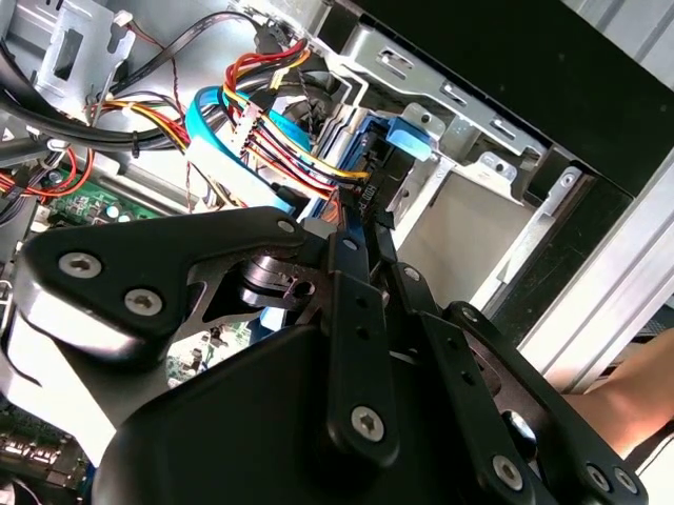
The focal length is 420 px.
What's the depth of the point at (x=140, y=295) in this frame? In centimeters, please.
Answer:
~6.9 centimeters
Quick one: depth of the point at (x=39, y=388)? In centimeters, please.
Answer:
~7.3 centimeters
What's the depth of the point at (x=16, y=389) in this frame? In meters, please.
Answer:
~0.076 meters
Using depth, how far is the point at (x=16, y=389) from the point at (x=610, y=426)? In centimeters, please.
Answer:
~46.9 centimeters
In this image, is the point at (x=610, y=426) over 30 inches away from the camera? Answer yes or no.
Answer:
no
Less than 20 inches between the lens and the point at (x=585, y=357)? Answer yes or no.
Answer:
yes
